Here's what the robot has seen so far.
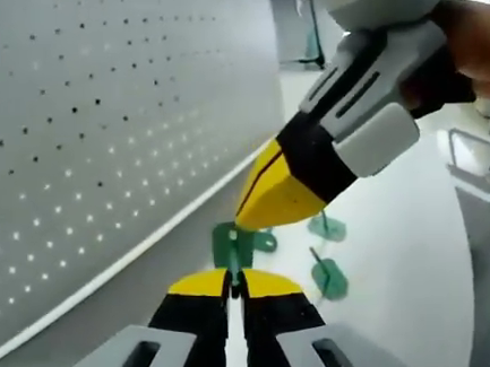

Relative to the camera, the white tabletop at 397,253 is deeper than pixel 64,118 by 0.04m.
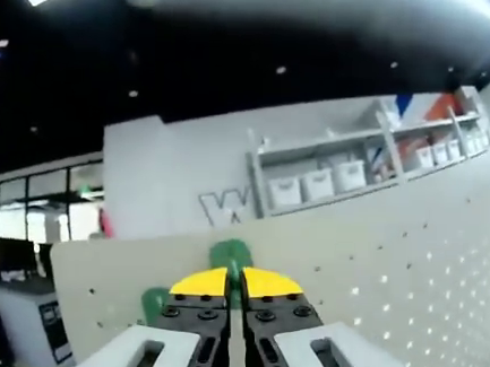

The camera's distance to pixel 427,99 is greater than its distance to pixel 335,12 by 1.47m.
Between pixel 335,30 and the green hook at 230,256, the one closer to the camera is the green hook at 230,256.
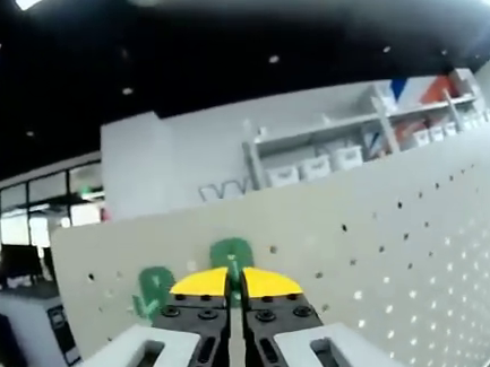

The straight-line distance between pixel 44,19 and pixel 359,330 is 2.28m.
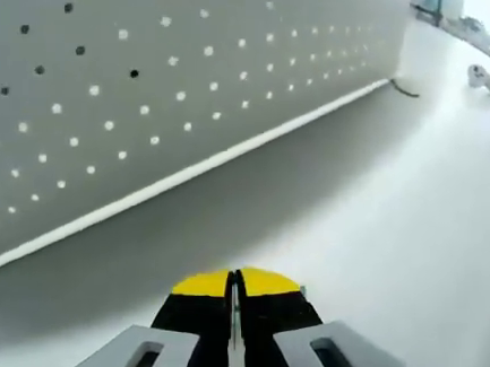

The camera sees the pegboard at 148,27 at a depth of 0.10m.
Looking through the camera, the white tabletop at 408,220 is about 0.17m away.
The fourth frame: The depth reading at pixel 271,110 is 0.21m.
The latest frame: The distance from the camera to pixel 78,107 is 0.11m.
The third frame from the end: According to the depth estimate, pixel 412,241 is 0.15m from the camera.
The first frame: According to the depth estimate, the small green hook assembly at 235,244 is 0.14m from the camera.
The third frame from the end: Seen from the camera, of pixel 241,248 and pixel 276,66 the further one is pixel 276,66.
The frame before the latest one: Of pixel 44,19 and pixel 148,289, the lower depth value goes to pixel 148,289.
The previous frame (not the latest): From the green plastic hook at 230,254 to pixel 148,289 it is 0.06m.
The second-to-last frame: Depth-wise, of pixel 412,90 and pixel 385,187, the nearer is pixel 385,187.
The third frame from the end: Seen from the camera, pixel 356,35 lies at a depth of 1.93m.
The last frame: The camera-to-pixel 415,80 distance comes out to 0.33m.
